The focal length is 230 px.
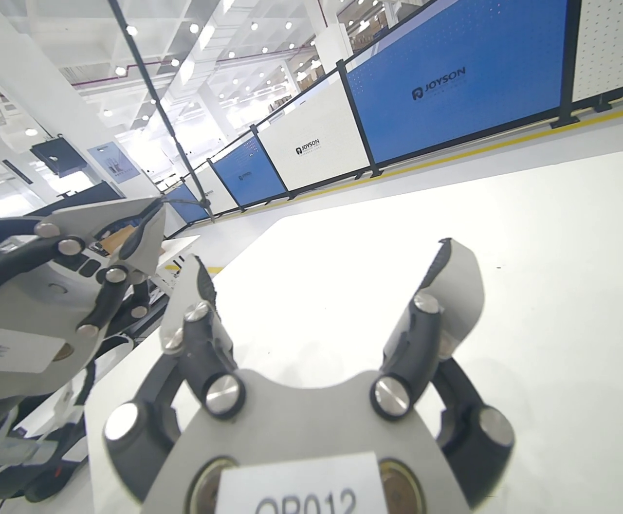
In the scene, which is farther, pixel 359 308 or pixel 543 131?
pixel 543 131

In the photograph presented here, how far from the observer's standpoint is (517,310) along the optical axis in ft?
0.620

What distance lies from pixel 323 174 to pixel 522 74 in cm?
181.4

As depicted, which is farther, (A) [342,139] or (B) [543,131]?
(A) [342,139]

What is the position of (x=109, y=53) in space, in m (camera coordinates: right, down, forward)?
(-4.571, -4.255, 4.754)

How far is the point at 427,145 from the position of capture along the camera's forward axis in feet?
6.678

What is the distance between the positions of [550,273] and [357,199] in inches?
76.06

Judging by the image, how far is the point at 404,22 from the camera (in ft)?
5.262

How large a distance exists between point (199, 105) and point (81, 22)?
2421 millimetres

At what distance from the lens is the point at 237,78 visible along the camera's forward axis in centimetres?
609.5

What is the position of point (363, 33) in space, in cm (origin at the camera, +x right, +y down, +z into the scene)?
(132.3, -577.0, 593.2)

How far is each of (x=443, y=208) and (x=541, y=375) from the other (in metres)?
0.252

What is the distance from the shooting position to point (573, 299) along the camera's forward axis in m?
0.176

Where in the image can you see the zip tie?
(166, 117)

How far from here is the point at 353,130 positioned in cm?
223.7

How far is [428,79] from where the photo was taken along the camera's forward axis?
1.733 m

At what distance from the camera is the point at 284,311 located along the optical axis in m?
0.327

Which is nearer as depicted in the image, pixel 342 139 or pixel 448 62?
pixel 448 62
